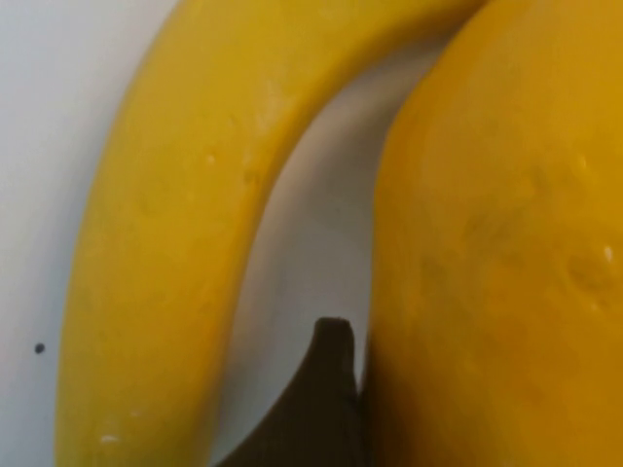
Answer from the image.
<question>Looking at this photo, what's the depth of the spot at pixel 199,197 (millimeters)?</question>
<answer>Around 120 millimeters.</answer>
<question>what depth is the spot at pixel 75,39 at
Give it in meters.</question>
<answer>Around 0.172 meters.</answer>
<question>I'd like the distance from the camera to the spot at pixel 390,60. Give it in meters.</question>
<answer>Around 0.145 meters.</answer>
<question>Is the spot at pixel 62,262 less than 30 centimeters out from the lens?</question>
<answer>Yes.</answer>
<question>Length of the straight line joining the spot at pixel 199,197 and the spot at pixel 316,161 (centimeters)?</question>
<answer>Around 4.2 centimeters.</answer>
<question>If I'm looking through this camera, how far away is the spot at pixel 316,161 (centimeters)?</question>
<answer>Around 15.2 centimeters.</answer>
